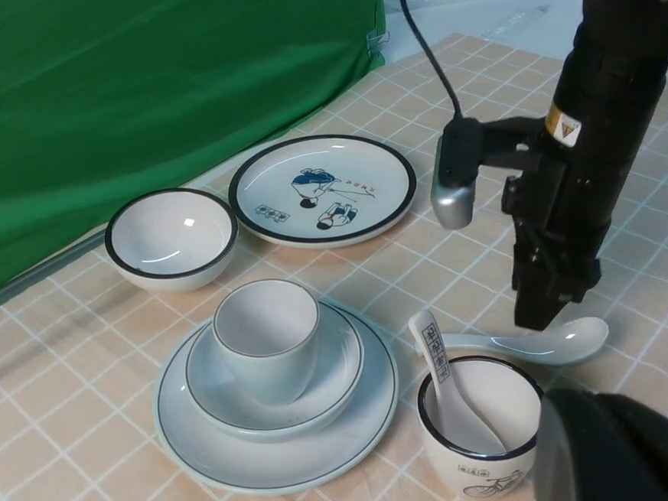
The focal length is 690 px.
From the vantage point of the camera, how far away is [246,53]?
29.56 inches

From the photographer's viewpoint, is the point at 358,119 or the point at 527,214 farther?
the point at 358,119

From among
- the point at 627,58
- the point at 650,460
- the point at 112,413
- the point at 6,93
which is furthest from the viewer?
the point at 6,93

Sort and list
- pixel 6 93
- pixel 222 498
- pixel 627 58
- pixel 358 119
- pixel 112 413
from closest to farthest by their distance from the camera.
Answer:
1. pixel 627 58
2. pixel 222 498
3. pixel 112 413
4. pixel 6 93
5. pixel 358 119

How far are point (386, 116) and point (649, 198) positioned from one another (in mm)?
308

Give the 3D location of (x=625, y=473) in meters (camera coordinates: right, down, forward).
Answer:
(0.033, 0.025, 0.079)

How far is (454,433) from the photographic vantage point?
1.451ft

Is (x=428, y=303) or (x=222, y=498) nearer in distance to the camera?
(x=222, y=498)

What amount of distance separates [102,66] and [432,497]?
469 millimetres

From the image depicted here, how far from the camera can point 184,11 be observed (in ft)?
2.215

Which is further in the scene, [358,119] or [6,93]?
[358,119]

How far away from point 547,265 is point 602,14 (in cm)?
15.7

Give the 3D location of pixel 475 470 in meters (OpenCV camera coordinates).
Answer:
(0.081, 0.125, 0.394)

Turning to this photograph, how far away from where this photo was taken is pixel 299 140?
76.3 centimetres

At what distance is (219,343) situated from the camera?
451 millimetres

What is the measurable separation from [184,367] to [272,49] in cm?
40.3

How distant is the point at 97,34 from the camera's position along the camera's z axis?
24.43 inches

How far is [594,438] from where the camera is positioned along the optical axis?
0.086m

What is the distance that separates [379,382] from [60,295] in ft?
1.007

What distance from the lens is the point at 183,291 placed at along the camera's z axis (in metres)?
0.586

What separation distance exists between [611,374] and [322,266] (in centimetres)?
25.8

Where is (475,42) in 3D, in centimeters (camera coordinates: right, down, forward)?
(19.7, -29.0, 97.0)

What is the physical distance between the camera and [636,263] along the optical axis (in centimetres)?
61.3
